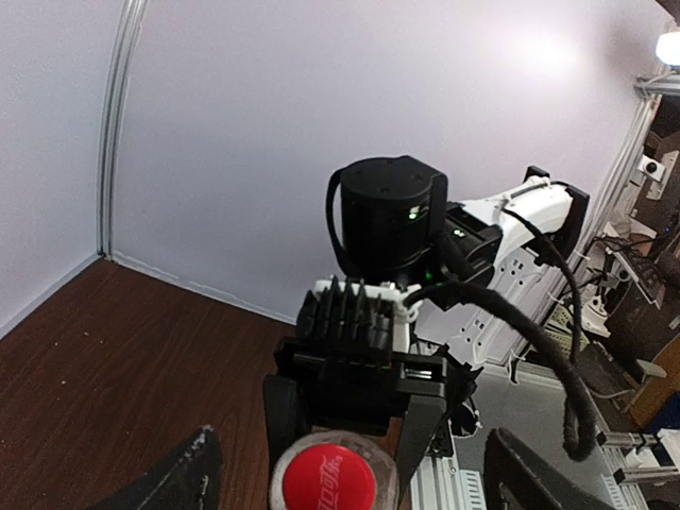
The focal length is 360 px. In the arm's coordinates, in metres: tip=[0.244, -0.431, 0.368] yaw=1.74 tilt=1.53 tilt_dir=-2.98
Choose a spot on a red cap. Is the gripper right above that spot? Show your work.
Red cap: at (329, 477)
Where the gripper would land: (342, 469)
Gap right in the image ≈ -0.002 m
Gap up in the image ≈ -0.002 m
Image right, in the arm's axes = (cos(yaw), sin(yaw)) = (cos(1.74), sin(1.74)) = (-0.168, 0.986)
Image up, in the arm's axes = (-sin(yaw), cos(yaw)) = (-0.986, -0.168)
Move = gap right · image right + gap up · image up = -0.002 · (-0.168, 0.986) + (-0.002) · (-0.986, -0.168) = (0.002, -0.002) m
Goal = tip + move = (0.244, -0.431) + (0.002, -0.002) = (0.246, -0.433) m
Length of the move = √(0.002² + (-0.002)²) = 0.003 m
Lined up (within 0.02 m)? 0.003 < 0.02, so yes
